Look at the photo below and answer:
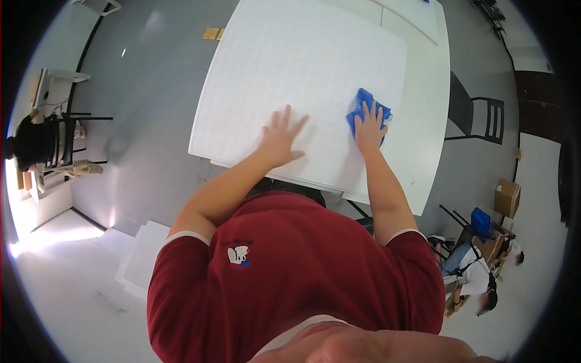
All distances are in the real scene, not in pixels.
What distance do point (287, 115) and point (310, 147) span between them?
12.0cm

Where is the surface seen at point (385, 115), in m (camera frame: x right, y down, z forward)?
(0.282, -0.188, 0.466)

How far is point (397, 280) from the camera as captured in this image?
0.170 meters

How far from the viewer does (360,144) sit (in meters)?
0.463

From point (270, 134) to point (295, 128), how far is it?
60 mm

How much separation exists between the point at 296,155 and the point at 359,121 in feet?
0.651

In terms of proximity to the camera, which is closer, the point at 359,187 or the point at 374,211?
the point at 374,211

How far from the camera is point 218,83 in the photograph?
1.407 ft

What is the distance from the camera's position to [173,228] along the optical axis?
0.808 ft

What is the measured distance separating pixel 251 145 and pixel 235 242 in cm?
32.7

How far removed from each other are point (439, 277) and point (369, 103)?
1.504ft

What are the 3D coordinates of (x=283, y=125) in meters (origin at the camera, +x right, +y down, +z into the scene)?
(-0.011, -0.128, 0.423)

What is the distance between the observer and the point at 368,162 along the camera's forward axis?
447 mm

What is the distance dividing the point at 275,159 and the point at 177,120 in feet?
3.036

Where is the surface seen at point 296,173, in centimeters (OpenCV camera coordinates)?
(2.2, -1.8, 52.1)

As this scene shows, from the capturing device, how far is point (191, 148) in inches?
18.20

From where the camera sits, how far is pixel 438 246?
1369mm

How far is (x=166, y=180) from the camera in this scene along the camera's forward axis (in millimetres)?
1078

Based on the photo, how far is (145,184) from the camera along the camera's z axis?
103.9cm
